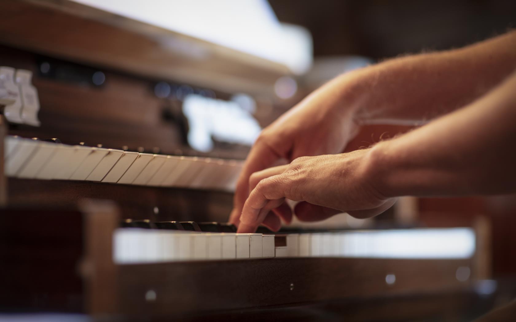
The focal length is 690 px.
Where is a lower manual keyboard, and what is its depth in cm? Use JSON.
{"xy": [289, 246], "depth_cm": 77.0}
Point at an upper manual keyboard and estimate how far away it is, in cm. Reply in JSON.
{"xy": [115, 165], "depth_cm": 76.6}
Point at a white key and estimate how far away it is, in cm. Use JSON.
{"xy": [73, 162], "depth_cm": 71.9}
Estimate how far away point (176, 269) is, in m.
0.652
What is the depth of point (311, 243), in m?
0.803
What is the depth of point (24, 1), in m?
0.869
